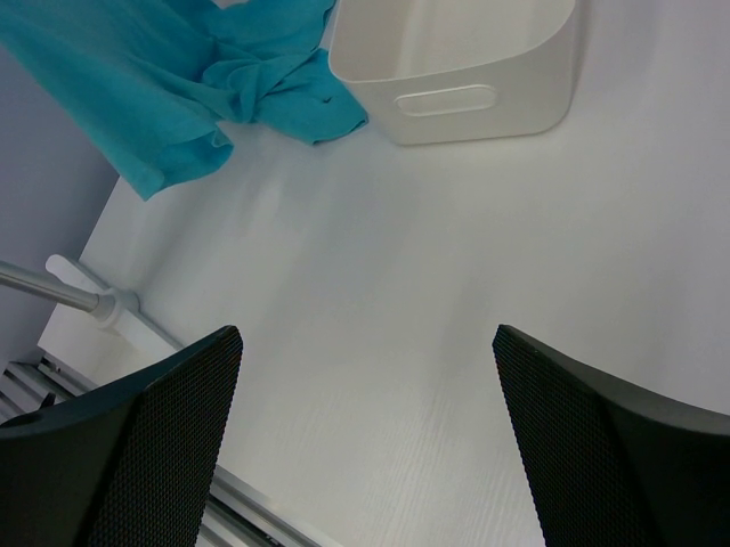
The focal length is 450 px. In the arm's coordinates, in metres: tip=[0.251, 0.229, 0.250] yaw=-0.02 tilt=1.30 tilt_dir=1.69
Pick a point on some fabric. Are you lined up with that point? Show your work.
Fabric: at (163, 99)
Spot straight below the gripper: (505, 408)
Gap right in the image ≈ -0.213 m
Gap up in the image ≈ 0.241 m
Image right, in the arm's axes = (cos(yaw), sin(yaw)) = (cos(-0.02), sin(-0.02)) = (1.000, -0.020)
Image up, in the arm's axes = (-sin(yaw), cos(yaw)) = (0.020, 1.000)
Move = gap right × image right + gap up × image up = -0.213 × (1.000, -0.020) + 0.241 × (0.020, 1.000) = (-0.208, 0.245) m
Goal = tip + move = (0.251, 0.229) + (-0.208, 0.245) = (0.043, 0.474) m
Distance to move = √((-0.208)² + 0.245²) = 0.321 m
Lined up (within 0.02 m)? 0.321 ≥ 0.02, so no
